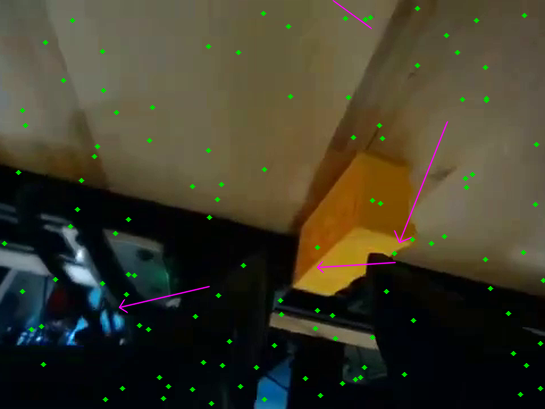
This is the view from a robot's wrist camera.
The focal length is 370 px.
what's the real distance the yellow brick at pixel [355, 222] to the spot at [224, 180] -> roughly 2.7 in
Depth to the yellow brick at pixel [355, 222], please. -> Its depth is about 4.6 in.
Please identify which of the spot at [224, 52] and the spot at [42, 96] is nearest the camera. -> Closer: the spot at [224, 52]
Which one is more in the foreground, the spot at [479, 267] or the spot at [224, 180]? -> That's the spot at [224, 180].
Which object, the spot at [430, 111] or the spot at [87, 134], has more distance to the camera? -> The spot at [87, 134] is further.
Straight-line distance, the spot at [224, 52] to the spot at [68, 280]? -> About 5.8 in.
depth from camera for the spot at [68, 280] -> It's 7.6 in away.
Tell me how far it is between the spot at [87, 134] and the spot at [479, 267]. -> About 7.9 in.
